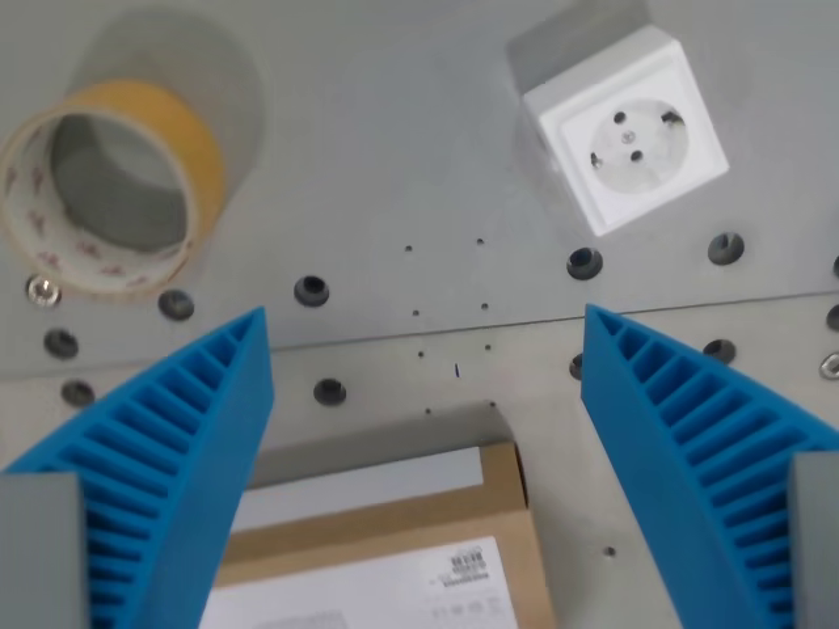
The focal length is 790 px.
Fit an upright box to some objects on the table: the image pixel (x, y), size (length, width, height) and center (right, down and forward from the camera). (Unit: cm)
white power socket: [628, 129]; [6.2, 6.2, 5.1]; [8.7, -8.2, 34.9] cm

